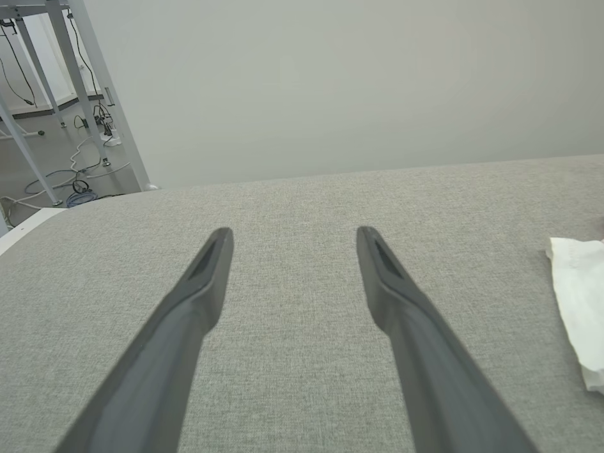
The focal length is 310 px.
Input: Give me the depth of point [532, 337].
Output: ~20 cm
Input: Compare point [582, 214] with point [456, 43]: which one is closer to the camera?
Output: point [582, 214]
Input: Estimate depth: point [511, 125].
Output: ~60 cm
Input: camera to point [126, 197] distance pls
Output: ~42 cm
